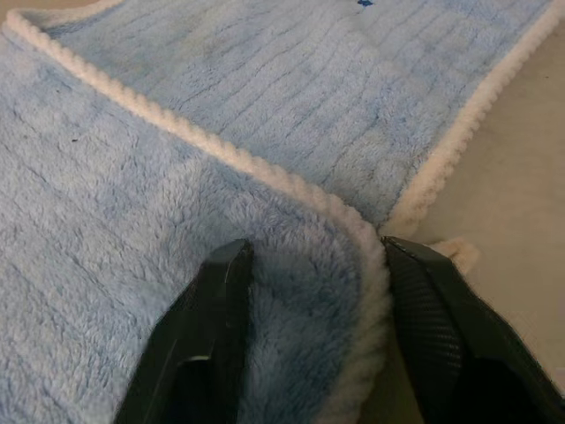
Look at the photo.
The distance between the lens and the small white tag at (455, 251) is 4.1 inches.
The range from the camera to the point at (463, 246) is 4.1 inches.
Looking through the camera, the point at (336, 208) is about 4.0 inches away.
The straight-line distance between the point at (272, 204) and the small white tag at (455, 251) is 2.2 inches.
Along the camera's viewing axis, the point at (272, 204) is 4.1 inches out.
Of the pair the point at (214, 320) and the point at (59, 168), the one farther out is the point at (59, 168).
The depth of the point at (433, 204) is 4.4 inches.
